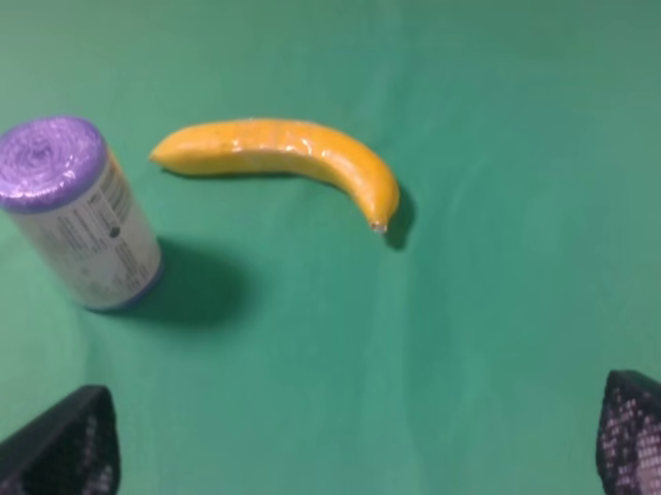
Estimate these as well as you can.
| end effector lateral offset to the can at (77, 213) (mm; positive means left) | 133 |
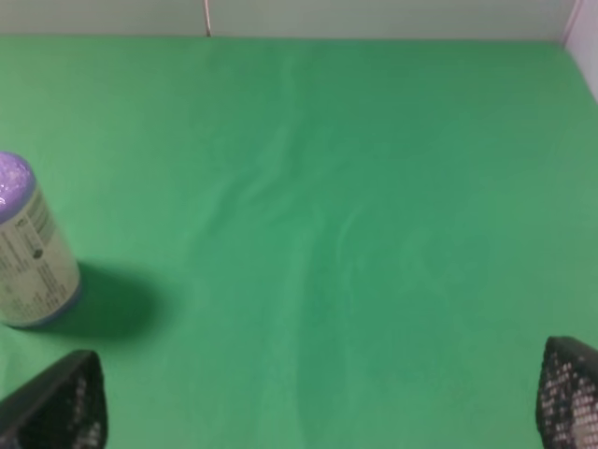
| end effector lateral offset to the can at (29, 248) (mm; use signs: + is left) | 166 |
